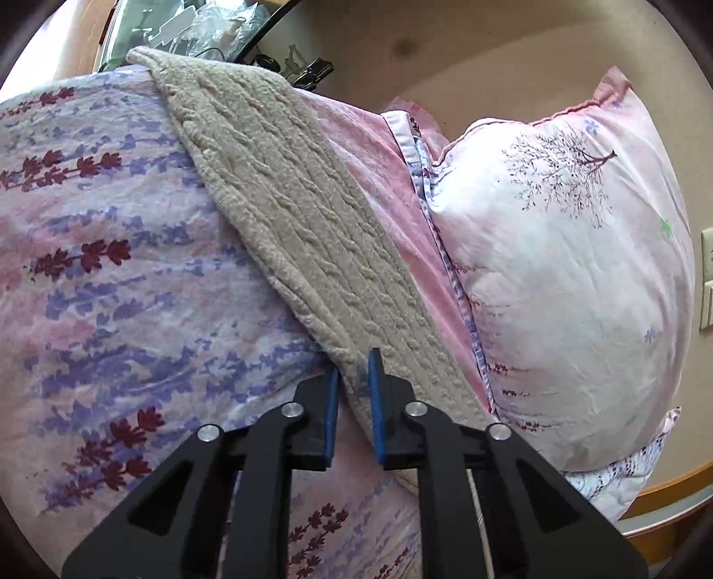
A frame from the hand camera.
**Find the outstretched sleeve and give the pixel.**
(285, 213)

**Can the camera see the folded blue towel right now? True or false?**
False.

